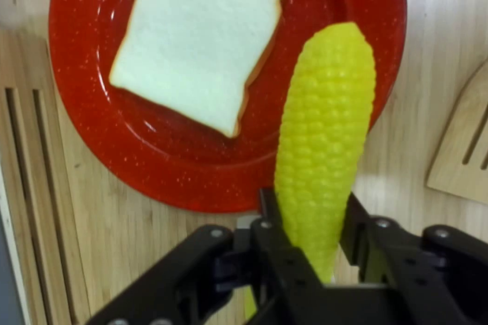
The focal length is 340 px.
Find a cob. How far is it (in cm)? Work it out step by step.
Location: (326, 106)
Edge pixels: (279, 138), (359, 157)
Size in pixels = √((359 − 279)² + (157 − 138)²) = 82 px
True size ≈ 3.4 cm
Distance = focal length × true size / size in pixels = 340 × 3.4 / 82 = 14.1 cm
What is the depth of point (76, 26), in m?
0.263
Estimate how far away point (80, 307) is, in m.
0.336
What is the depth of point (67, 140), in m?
0.300
